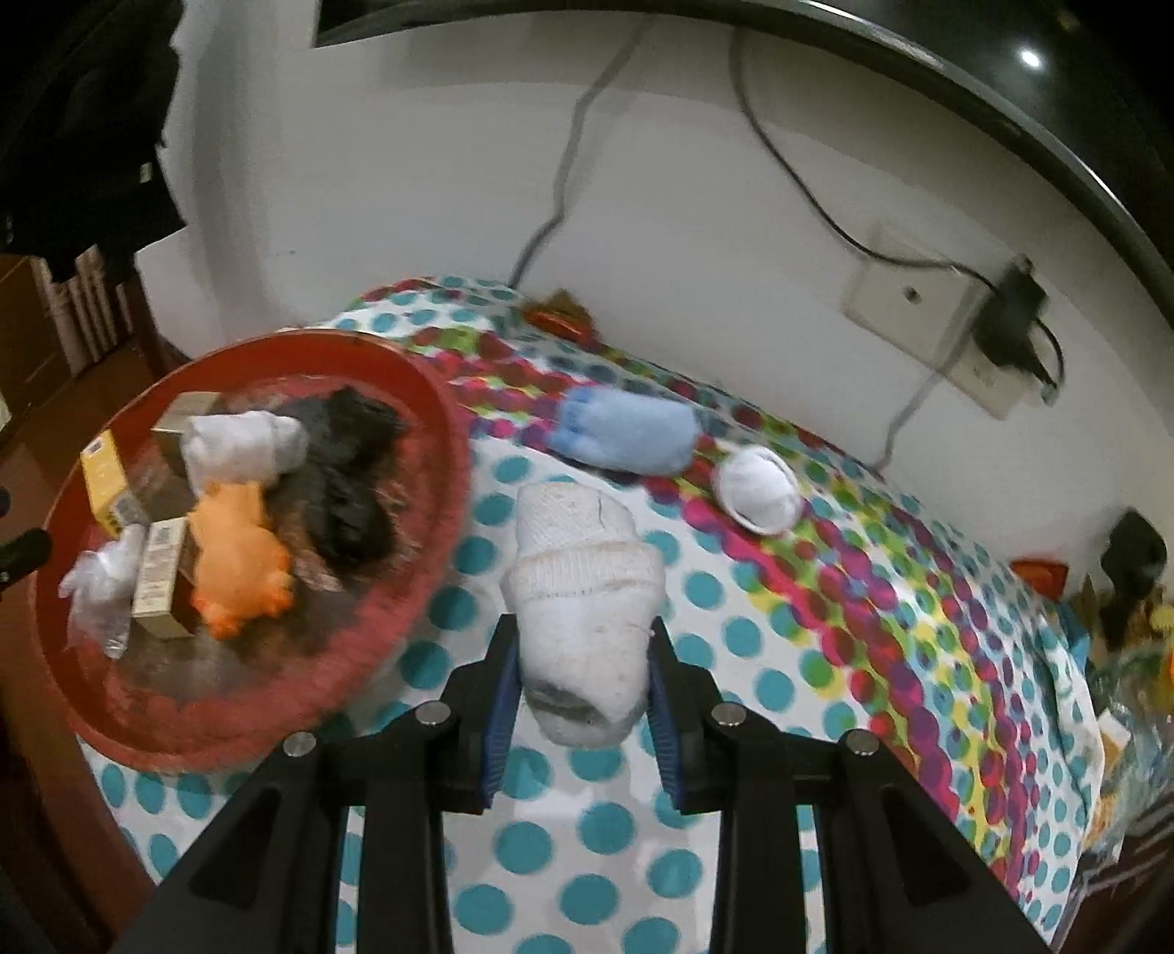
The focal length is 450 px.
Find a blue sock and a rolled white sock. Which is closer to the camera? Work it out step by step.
Blue sock: pixel (624, 437), depth ≈ 27.4 cm
Rolled white sock: pixel (584, 588), depth ≈ 10.7 cm
Depths: 10.7 < 27.4
Closer: rolled white sock
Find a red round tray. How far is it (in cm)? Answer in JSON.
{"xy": [412, 588], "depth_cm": 17.4}
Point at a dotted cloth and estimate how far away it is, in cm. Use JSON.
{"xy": [844, 624], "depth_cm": 23.9}
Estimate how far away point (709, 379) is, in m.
0.382
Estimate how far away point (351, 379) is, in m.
0.311
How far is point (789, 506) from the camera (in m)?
0.254
